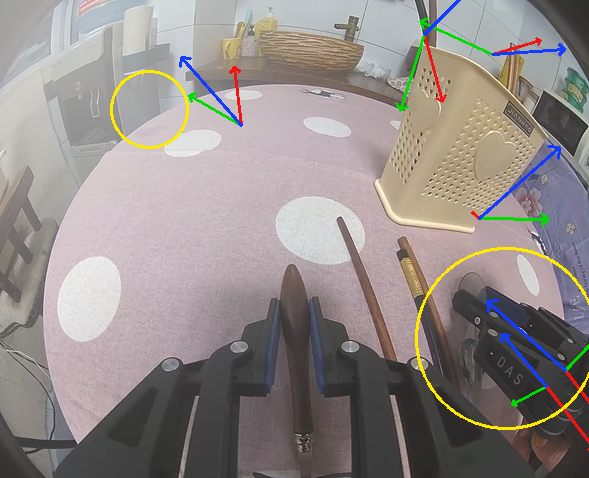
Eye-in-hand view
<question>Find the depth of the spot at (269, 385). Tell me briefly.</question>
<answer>Maybe 62 millimeters.</answer>
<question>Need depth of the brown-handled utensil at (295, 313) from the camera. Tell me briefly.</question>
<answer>Roughly 109 millimeters from the viewpoint.</answer>
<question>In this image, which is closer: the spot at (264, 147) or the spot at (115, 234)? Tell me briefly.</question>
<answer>The closer one is the spot at (115, 234).</answer>
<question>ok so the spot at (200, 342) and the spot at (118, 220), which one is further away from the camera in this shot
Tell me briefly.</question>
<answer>the spot at (118, 220)</answer>
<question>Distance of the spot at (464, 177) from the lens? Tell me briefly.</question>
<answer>Close to 147 millimeters.</answer>
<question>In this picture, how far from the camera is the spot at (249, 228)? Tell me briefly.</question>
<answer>I'd say 165 millimeters.</answer>
